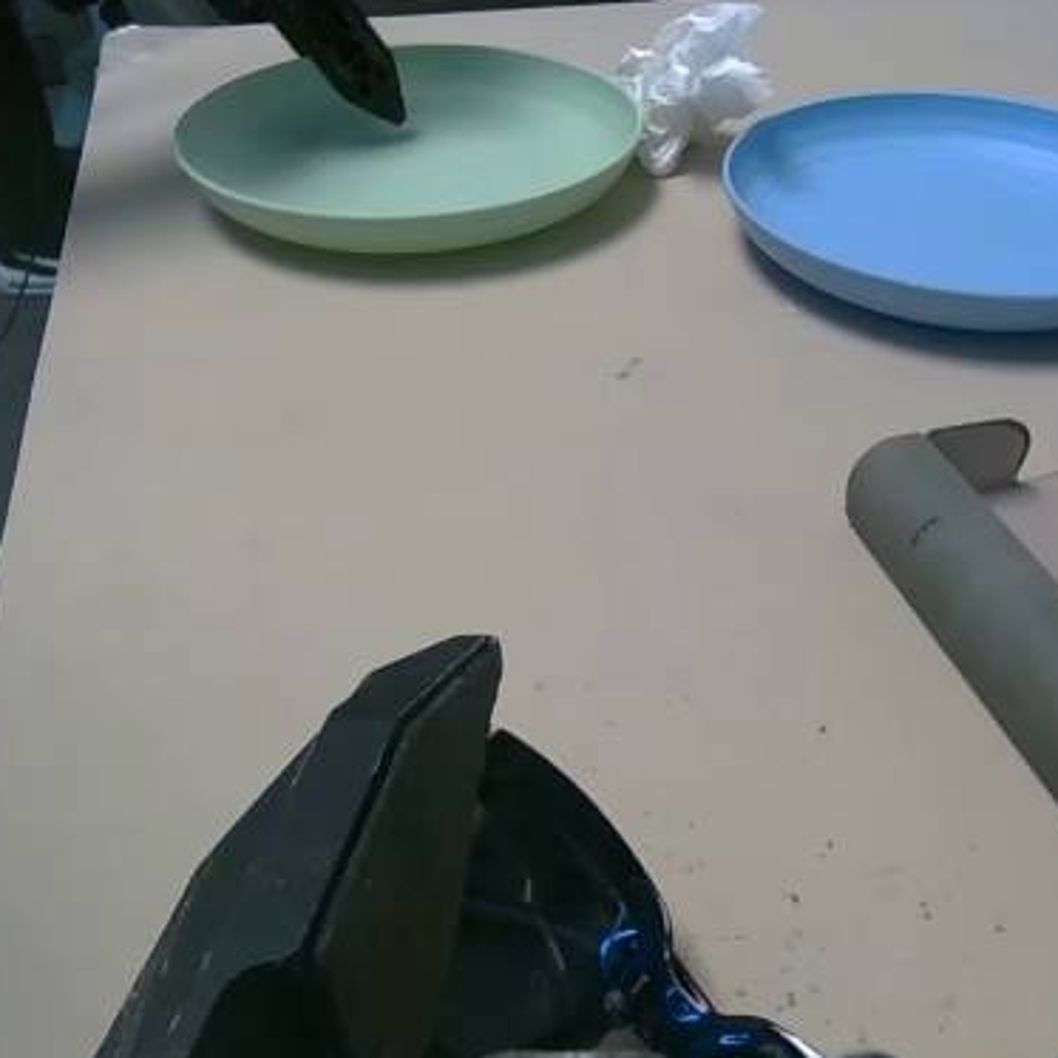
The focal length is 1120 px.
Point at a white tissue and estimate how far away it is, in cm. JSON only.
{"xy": [699, 80], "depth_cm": 45.4}
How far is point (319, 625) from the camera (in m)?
0.269
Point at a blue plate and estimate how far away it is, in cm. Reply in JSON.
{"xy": [937, 208], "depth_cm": 44.6}
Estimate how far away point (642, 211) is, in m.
0.450
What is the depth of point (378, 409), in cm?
33.7
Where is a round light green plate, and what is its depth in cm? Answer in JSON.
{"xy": [509, 143], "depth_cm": 49.7}
